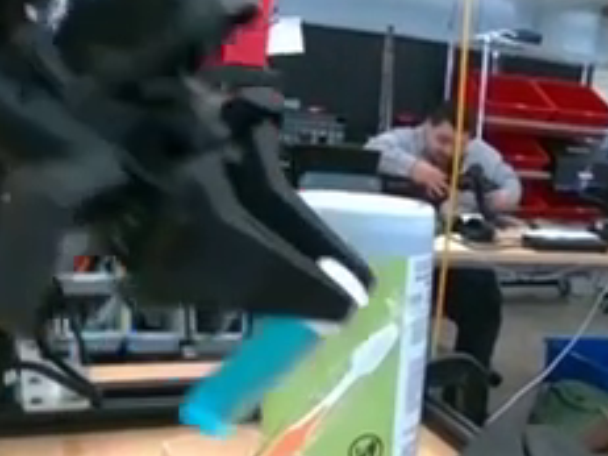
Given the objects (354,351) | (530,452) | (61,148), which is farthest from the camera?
(354,351)

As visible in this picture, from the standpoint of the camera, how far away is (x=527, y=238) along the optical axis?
265.6 cm

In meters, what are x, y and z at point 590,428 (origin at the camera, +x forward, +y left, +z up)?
(2.974, -1.058, -0.734)

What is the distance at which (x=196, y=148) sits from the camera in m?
0.34

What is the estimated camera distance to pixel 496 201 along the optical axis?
8.970 ft

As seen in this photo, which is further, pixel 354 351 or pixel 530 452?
pixel 354 351

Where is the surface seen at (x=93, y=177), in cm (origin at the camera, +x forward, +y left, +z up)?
(27.9, 6.3, 1.5)

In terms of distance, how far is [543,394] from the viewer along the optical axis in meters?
3.22

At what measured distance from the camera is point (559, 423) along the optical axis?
306.3cm

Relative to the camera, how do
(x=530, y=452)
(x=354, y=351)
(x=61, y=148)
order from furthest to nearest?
(x=354, y=351), (x=61, y=148), (x=530, y=452)

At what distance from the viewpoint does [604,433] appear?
2.97 metres

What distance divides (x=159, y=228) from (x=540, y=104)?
14.096 ft

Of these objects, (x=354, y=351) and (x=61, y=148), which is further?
(x=354, y=351)

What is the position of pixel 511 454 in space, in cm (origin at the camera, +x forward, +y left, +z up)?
(9.1, -2.3, -2.5)

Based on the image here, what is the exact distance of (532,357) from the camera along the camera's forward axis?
3.71m

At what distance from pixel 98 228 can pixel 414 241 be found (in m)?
0.28

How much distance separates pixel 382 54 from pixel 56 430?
4.51m

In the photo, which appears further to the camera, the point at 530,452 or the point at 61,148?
the point at 61,148

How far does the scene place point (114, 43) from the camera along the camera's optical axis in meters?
0.33

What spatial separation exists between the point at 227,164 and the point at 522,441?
0.28 meters

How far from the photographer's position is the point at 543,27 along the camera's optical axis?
18.518 feet

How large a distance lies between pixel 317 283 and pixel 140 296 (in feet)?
0.20

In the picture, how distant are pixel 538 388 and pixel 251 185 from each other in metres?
3.14
